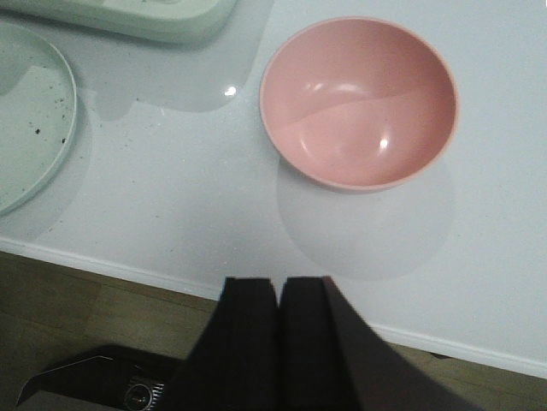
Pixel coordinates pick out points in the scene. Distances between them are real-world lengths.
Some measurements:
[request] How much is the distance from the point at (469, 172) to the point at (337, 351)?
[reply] around 29.2 cm
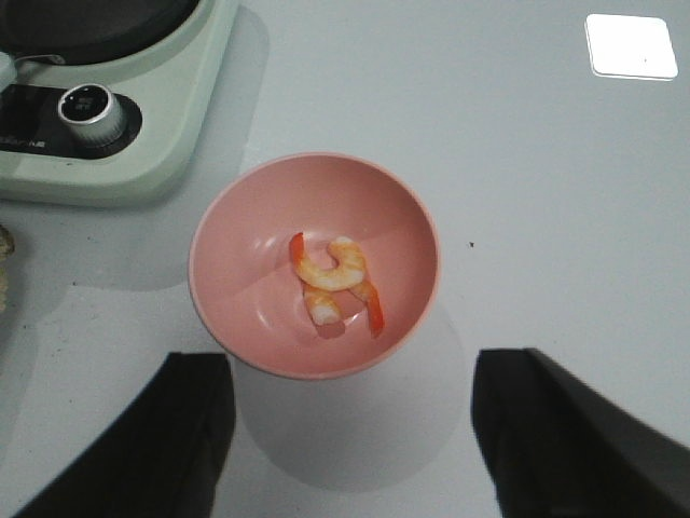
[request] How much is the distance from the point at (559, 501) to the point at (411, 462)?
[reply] around 23.2 cm
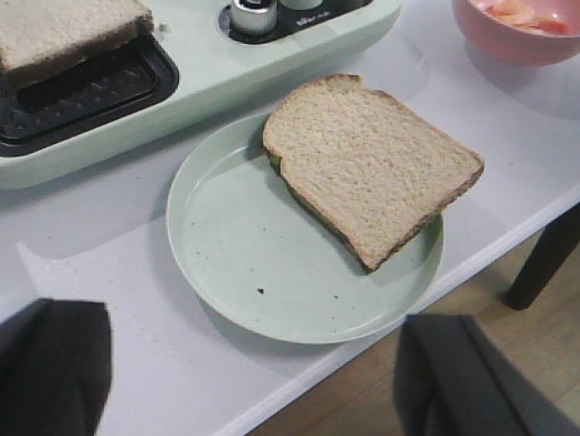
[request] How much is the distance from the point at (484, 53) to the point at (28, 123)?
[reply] around 38.5 cm
